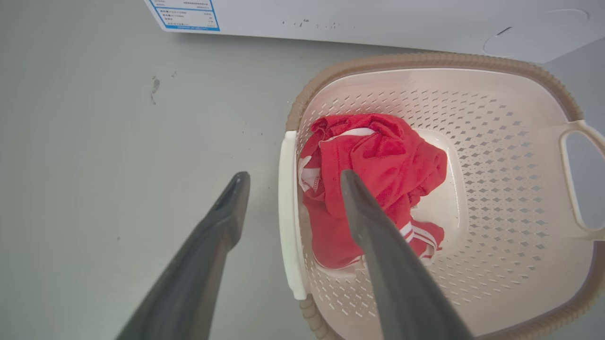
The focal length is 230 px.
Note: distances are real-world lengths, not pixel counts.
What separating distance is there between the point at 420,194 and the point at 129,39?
1.623 ft

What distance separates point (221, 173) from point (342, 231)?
192 millimetres

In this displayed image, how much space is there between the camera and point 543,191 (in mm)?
256

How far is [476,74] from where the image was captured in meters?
0.226

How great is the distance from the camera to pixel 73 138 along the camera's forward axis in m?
0.337

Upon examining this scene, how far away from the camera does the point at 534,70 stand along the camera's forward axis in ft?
0.695

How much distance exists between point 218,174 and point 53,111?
285mm

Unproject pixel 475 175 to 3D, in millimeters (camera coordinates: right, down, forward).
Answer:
(256, 20, 335)

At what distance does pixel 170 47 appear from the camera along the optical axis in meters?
0.369

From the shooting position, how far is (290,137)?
0.188m

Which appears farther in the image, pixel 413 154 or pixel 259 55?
pixel 259 55

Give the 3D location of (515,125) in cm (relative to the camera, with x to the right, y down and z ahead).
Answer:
(26.2, -4.5, 27.4)

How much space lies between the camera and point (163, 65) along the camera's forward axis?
1.194 ft

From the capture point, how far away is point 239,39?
0.372 m

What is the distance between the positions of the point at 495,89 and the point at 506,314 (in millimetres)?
233

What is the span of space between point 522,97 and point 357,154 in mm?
197

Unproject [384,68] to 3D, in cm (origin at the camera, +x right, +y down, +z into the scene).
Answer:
(7.8, -8.9, 21.8)

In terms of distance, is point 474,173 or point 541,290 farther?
point 474,173

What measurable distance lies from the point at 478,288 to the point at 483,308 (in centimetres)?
3.5

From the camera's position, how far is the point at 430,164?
0.858ft

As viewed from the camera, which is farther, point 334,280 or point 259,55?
point 259,55
